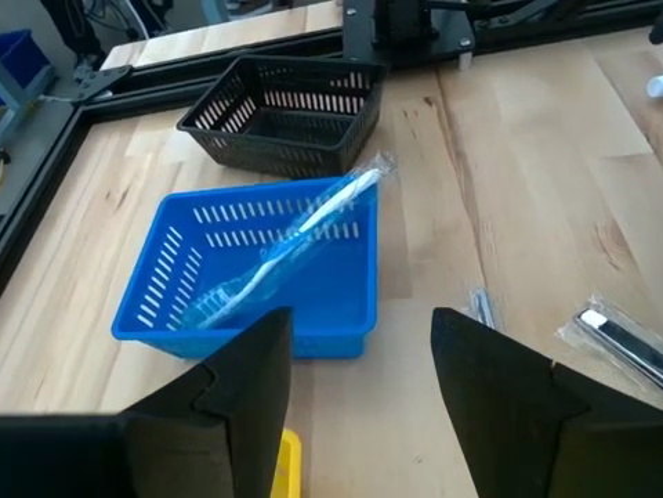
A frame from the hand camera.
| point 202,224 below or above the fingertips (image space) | Above |
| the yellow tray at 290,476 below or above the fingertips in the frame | Below |
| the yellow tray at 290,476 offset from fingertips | Left: 25mm; down: 99mm; forward: 49mm |
